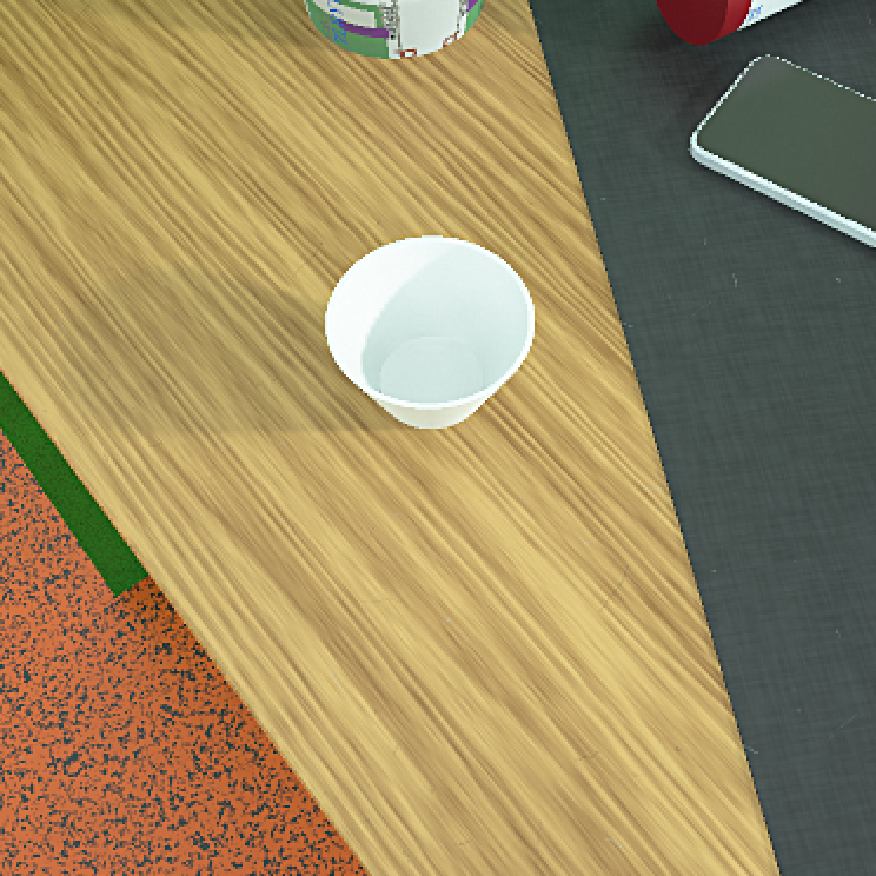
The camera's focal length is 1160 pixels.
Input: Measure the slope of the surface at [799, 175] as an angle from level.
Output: ~0°
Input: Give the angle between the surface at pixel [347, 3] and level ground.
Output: ~84°
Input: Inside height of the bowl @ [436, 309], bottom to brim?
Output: ~4 centimeters
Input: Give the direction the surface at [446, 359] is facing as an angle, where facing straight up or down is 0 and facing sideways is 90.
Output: ~0°
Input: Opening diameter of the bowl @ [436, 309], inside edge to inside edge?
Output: ~8 centimeters
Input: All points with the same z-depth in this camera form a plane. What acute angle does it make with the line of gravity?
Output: ~60°
